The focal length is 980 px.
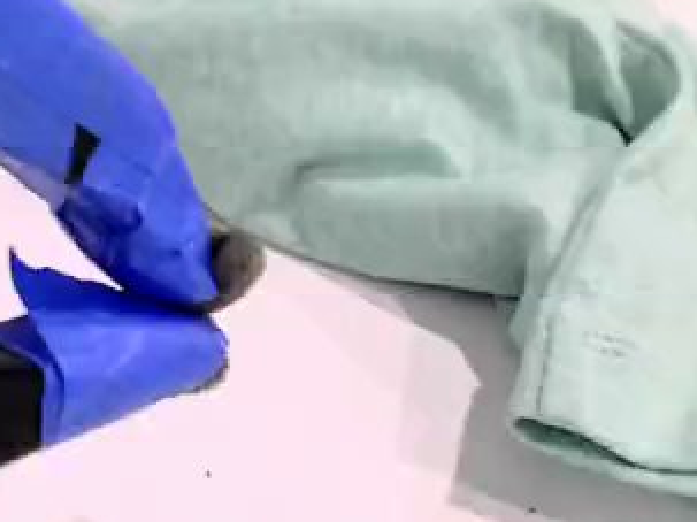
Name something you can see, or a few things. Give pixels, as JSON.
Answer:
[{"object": "shirt", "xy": [636, 162]}]

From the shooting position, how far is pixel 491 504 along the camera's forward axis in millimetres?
169

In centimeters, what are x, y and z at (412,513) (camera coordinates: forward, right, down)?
(16.5, 1.1, 4.8)

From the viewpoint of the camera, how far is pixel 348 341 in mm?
192

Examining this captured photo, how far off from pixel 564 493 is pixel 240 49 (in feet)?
0.38

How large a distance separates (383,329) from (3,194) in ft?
0.28

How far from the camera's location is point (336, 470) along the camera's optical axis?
170 mm

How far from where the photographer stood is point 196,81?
0.20 metres

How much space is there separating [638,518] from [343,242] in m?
0.08

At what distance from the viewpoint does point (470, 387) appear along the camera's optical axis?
0.19 metres

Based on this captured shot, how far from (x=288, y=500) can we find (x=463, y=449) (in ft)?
0.11

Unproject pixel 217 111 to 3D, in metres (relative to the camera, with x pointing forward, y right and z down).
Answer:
(0.204, -0.027, -0.033)

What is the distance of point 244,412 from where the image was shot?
17.7cm

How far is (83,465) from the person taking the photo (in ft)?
0.54

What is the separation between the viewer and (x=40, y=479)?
16.0 cm
